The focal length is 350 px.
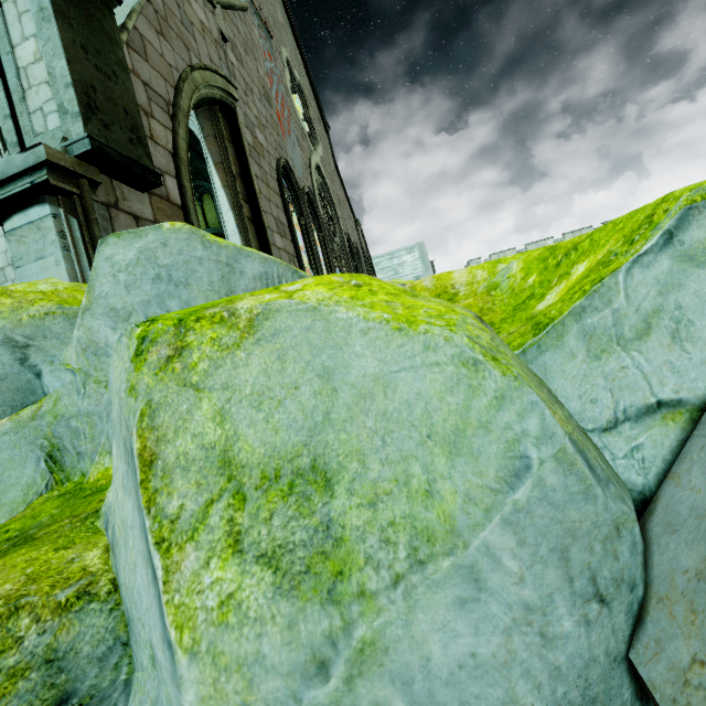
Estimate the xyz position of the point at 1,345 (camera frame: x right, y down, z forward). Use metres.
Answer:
(-2.55, -0.05, 2.56)

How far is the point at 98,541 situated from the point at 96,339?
179cm

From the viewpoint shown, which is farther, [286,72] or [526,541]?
[286,72]

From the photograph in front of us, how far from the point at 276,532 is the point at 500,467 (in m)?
0.59

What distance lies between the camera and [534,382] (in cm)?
112

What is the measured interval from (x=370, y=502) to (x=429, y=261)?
38000mm

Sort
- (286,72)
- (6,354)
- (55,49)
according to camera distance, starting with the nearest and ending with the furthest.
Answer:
1. (6,354)
2. (55,49)
3. (286,72)

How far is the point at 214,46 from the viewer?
7531mm

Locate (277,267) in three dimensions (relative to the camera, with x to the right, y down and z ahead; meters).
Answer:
(-0.69, -0.78, 3.22)

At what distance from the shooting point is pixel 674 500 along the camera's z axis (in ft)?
3.43

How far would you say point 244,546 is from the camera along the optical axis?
884 mm

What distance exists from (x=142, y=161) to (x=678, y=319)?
4959 mm

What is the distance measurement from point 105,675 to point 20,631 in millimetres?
281

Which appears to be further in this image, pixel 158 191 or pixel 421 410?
pixel 158 191

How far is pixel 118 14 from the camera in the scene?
5.27 m

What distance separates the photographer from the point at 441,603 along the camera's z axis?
2.62 ft

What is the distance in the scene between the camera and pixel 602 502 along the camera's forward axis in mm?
911

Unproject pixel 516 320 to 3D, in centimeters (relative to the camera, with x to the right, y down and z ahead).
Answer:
(81, -16, 175)

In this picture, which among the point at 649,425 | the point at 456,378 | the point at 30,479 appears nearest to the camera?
the point at 456,378

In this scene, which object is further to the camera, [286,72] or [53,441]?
[286,72]

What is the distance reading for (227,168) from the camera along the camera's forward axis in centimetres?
769

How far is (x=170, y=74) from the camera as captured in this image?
5.55 metres

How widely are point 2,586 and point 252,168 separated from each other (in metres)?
8.72
